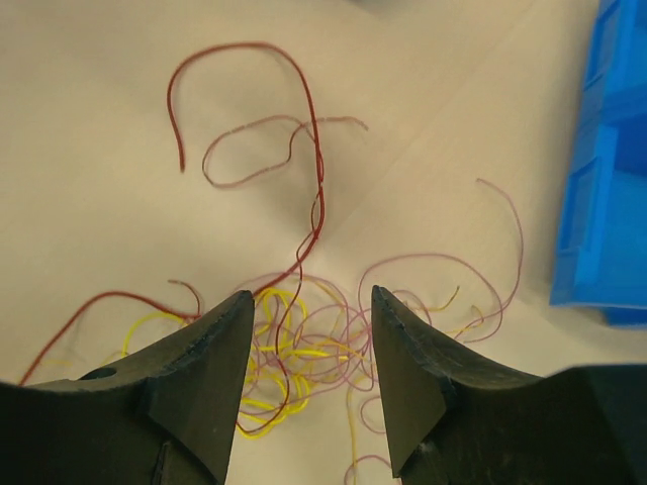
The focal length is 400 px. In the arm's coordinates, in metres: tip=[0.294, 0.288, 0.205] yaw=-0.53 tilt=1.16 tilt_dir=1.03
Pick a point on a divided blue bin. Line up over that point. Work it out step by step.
Divided blue bin: at (617, 96)
Spot straight below the gripper: (317, 332)
Error right in the image ~ 0.222 m
Error up in the image ~ 0.160 m
Image right, in the arm's axes = (cos(yaw), sin(yaw)) = (cos(-0.53), sin(-0.53)) = (0.863, -0.506)
Image up, in the arm's axes = (-sin(yaw), cos(yaw)) = (0.506, 0.863)
Move = error right * image right + error up * image up = 0.222 * (0.863, -0.506) + 0.160 * (0.506, 0.863) = (0.273, 0.026) m
Target = tip + move = (0.294, 0.288) + (0.273, 0.026) = (0.567, 0.314) m
Length of the move = sqrt(0.273**2 + 0.026**2) = 0.274 m
Already lined up (within 0.02 m)? 0.274 >= 0.02, so no
